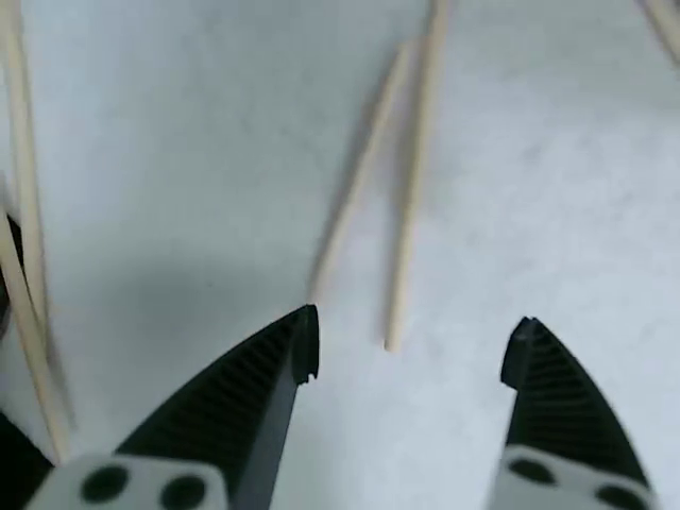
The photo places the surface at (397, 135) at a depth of 16.7 cm.
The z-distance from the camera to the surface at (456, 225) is 17.1 cm.
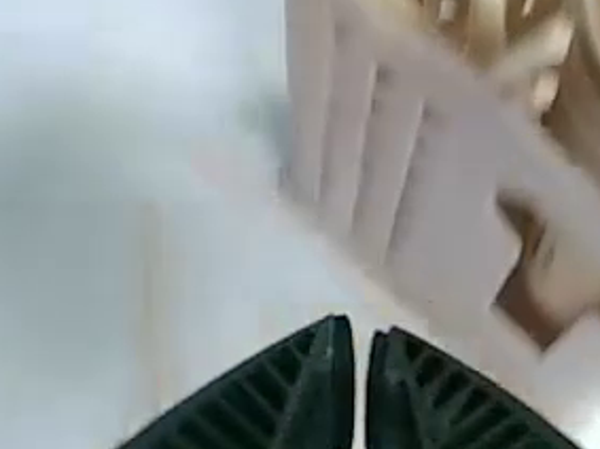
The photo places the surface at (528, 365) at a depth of 28.4 cm.
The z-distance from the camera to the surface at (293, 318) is 33.0 cm.
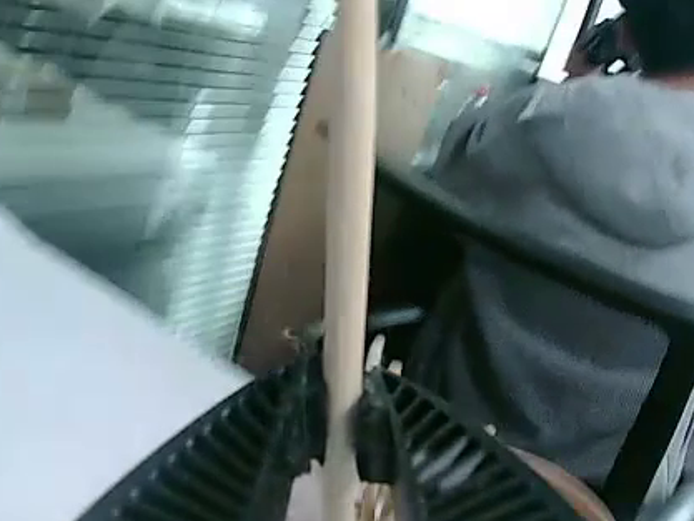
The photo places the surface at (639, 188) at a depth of 81.0 cm.
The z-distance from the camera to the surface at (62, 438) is 49.0 cm.
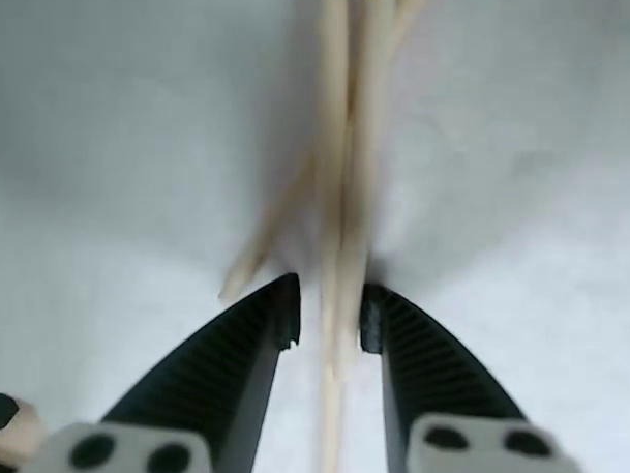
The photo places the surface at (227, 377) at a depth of 9.7 cm.
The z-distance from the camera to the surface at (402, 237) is 13.7 cm.
